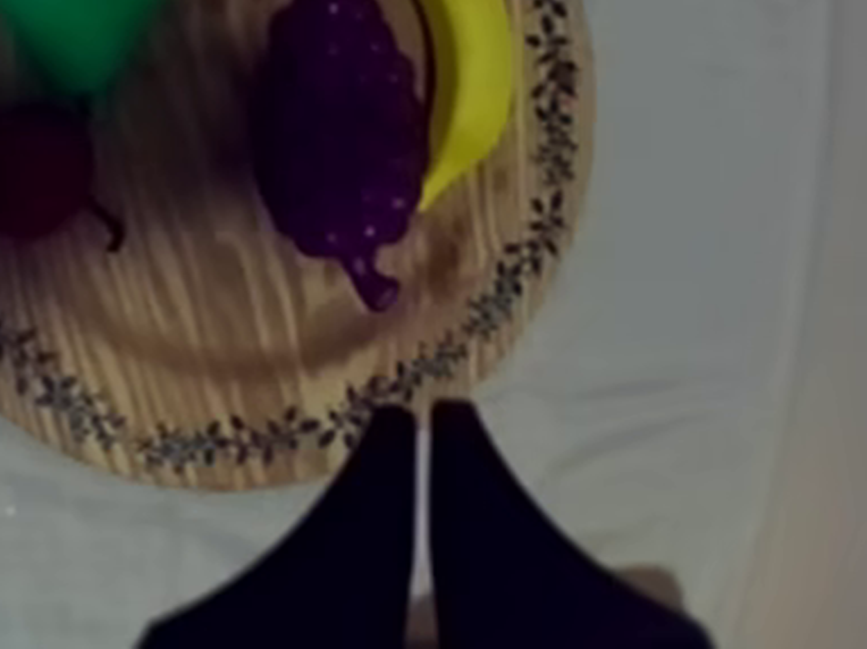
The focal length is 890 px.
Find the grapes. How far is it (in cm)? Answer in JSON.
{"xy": [339, 123], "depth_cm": 30.8}
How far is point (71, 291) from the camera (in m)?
0.31
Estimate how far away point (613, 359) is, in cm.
44.0
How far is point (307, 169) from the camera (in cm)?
30.7
